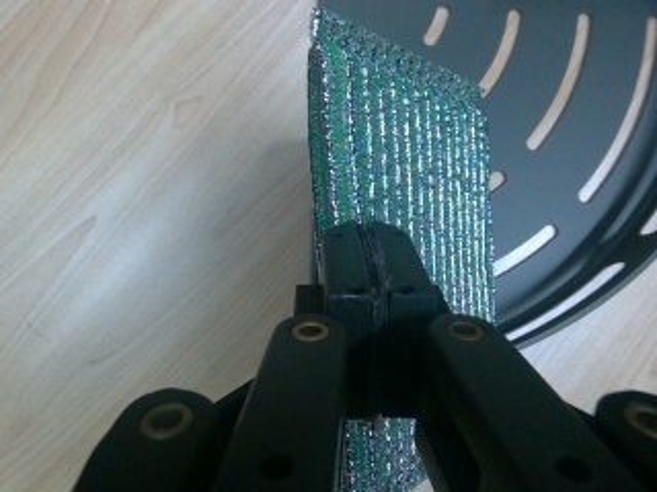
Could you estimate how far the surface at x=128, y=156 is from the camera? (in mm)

Approximately 234 millimeters.

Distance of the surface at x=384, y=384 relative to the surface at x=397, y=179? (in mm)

Somewhere around 70 millimeters.

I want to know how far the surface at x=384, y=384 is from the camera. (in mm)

Maybe 84 millimeters.

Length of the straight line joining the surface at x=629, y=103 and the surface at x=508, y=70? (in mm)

Around 71 millimeters, point to point.

